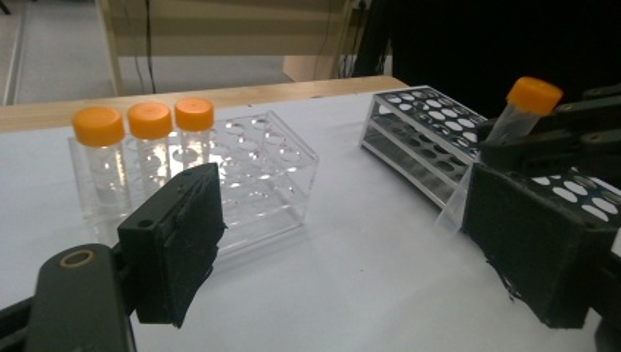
**Question:** How wide is the orange screw cap located at x=192, y=107 where the fingers would close on it, in cm? No need to be exact. Answer in JSON.
**Answer:** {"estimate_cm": 2}

**Question:** How far from the camera would you say the orange screw cap located at x=192, y=107 is, in cm? No need to be exact. Answer in JSON.
**Answer:** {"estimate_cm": 17}

